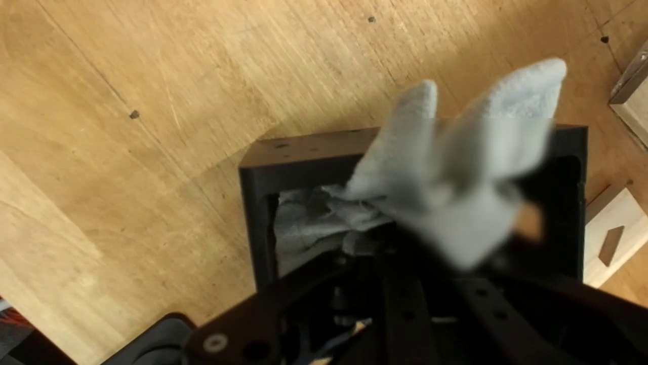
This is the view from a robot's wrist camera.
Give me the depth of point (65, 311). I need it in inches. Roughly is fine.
10in
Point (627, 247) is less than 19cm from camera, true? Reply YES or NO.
NO
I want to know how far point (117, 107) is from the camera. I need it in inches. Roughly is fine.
9in
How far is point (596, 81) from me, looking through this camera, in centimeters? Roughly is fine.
28cm
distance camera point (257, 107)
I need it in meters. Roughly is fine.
0.25m
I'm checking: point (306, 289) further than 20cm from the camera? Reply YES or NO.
NO
